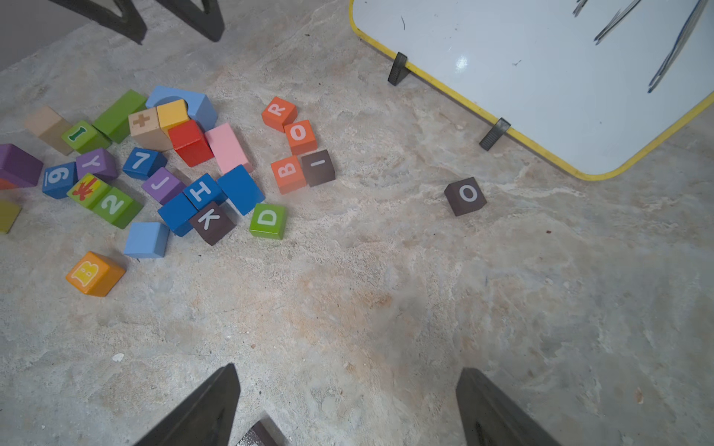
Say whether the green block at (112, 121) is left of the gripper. Yes.
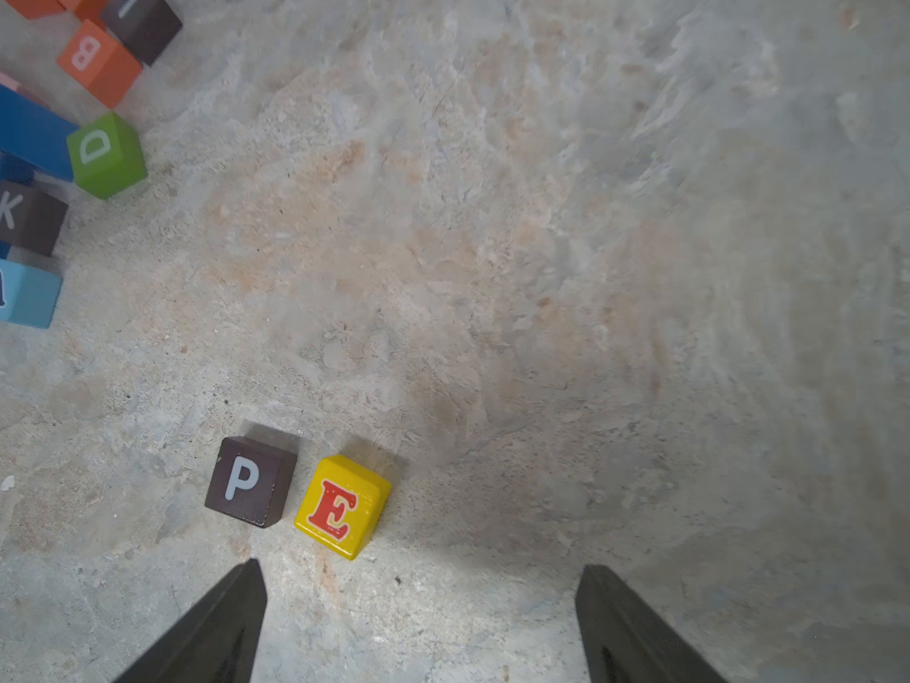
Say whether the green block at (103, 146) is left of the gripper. Yes.
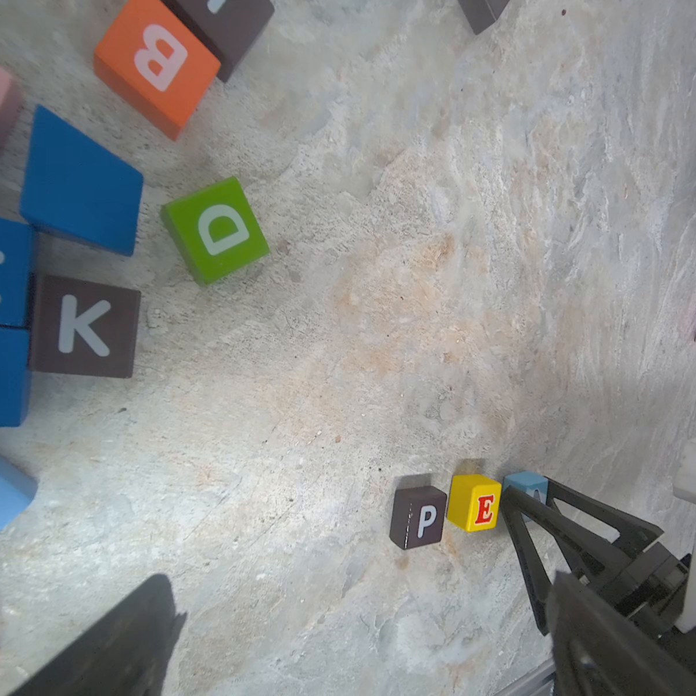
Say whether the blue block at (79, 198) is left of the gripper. Yes.
